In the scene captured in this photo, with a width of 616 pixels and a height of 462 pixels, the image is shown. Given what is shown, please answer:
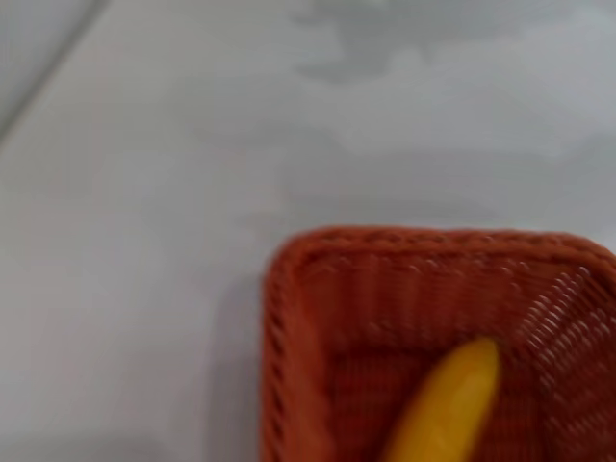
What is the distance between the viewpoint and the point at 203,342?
0.350 meters

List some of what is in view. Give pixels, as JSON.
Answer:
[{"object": "banana", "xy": [448, 405]}, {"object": "basket", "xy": [289, 319]}]

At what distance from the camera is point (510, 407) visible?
13.03 inches

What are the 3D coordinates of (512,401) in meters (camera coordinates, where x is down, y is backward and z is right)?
(0.095, -0.333, 0.119)

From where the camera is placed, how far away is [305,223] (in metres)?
0.393

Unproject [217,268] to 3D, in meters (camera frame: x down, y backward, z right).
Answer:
(0.022, -0.374, -0.054)

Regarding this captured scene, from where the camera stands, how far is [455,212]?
401 millimetres

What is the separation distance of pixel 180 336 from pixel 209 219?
82 mm

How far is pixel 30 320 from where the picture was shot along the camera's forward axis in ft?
1.149

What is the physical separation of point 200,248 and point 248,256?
32mm

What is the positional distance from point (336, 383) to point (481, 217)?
0.506 ft

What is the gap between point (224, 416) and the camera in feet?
1.079

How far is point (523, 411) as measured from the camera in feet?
1.083

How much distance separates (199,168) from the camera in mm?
411

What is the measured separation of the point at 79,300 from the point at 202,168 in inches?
4.74
